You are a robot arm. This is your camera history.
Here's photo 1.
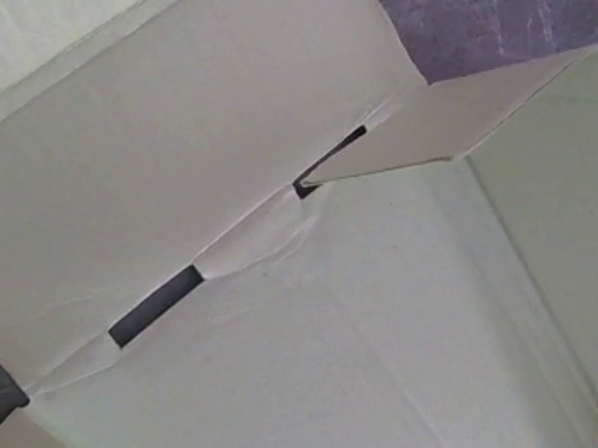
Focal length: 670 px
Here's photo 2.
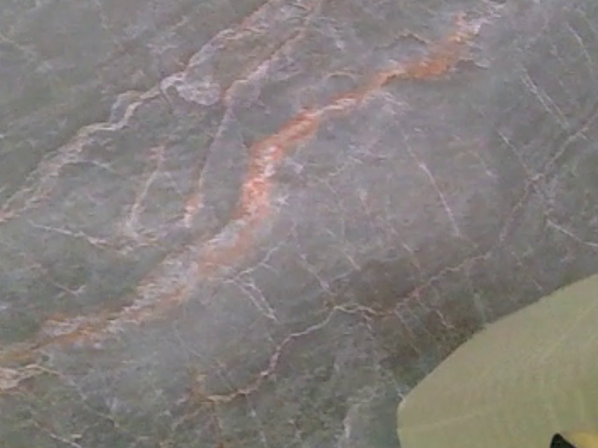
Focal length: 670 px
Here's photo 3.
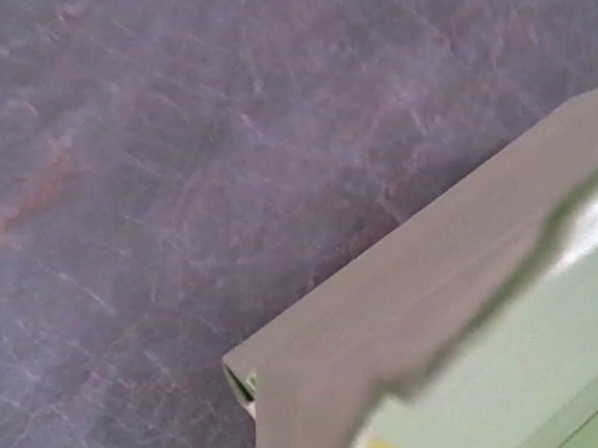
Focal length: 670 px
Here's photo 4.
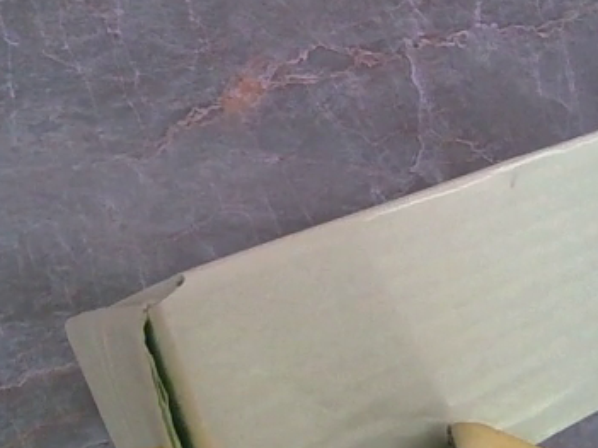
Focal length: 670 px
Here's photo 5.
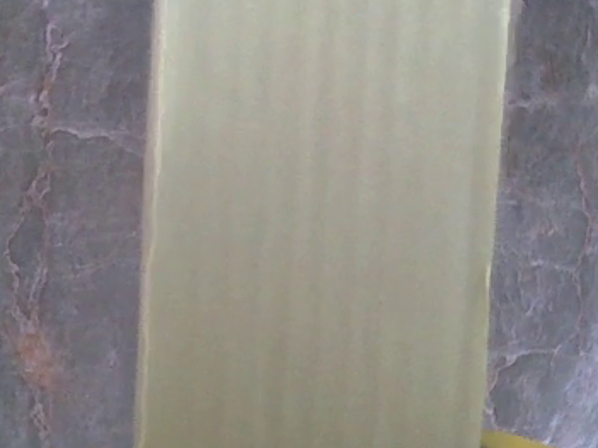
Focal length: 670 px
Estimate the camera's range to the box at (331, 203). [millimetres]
77mm.
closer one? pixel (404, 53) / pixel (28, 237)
Pixel (404, 53).
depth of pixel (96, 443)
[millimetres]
181mm.
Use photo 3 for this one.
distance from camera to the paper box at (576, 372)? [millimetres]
229mm.
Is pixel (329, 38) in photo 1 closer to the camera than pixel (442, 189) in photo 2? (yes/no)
Yes.
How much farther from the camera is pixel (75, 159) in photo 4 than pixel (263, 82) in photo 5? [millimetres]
100mm.
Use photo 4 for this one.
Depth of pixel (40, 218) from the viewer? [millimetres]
171mm.
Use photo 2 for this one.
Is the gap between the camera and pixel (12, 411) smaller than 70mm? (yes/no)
No.
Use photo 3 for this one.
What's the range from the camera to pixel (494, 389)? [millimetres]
222mm.
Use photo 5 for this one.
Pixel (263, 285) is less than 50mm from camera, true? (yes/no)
No.
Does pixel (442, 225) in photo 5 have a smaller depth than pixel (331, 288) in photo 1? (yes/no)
Yes.
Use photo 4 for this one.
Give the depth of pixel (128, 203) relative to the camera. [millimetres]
181mm.
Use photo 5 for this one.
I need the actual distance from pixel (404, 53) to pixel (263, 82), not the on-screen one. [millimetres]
17mm.
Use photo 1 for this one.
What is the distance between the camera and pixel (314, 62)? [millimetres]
139mm.
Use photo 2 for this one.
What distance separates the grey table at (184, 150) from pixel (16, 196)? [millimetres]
39mm.
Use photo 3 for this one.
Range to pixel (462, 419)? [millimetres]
219mm.
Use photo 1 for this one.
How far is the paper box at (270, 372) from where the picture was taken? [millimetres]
140mm.
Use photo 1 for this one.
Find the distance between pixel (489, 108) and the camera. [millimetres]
116mm.
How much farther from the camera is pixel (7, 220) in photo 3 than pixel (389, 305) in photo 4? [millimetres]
124mm.
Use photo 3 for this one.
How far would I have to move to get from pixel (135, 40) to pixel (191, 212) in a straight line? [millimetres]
65mm.
